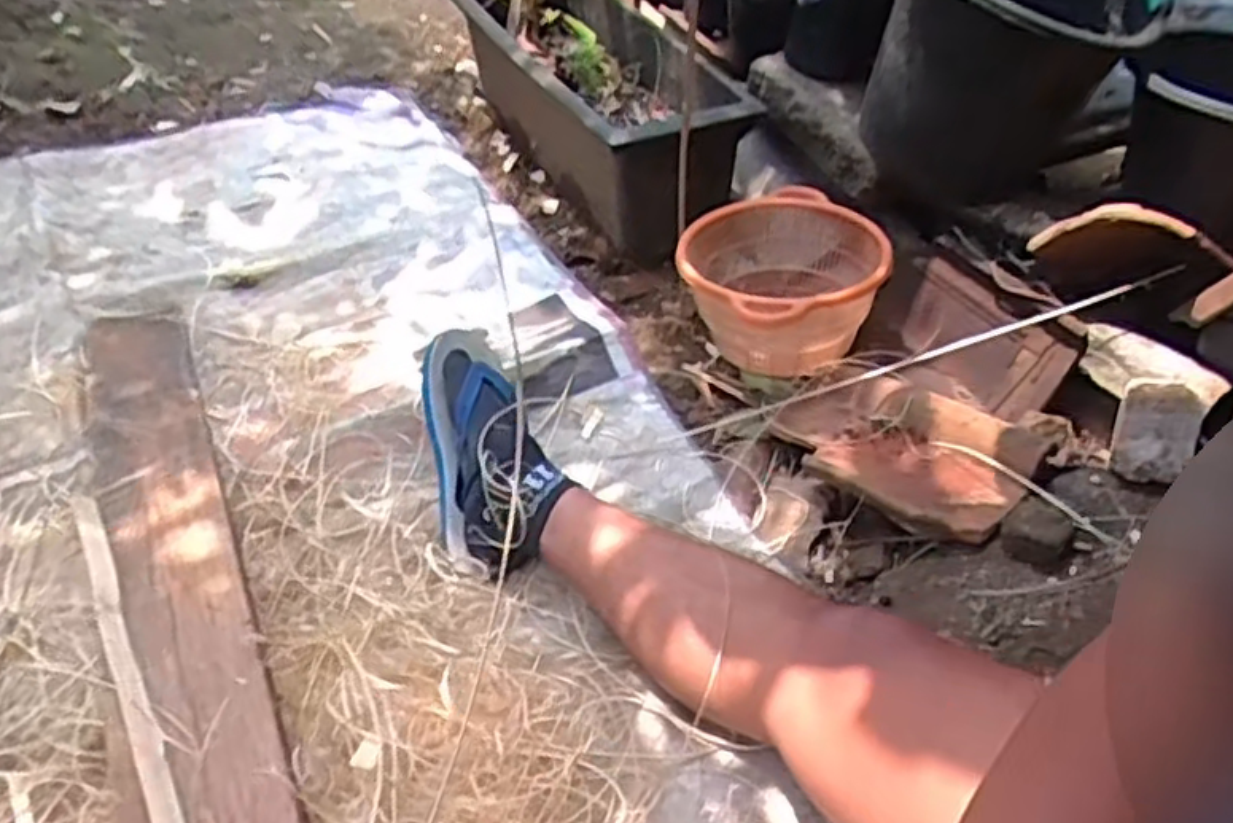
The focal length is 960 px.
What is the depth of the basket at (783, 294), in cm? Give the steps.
Opposite edges: (675, 266), (893, 266)
Physical size ≈ 27.2 cm
Apparent size = 893 - 675 = 218 px
Depth = focal length · physical size / apparent size = 960 · 27.2 / 218 = 119.8 cm
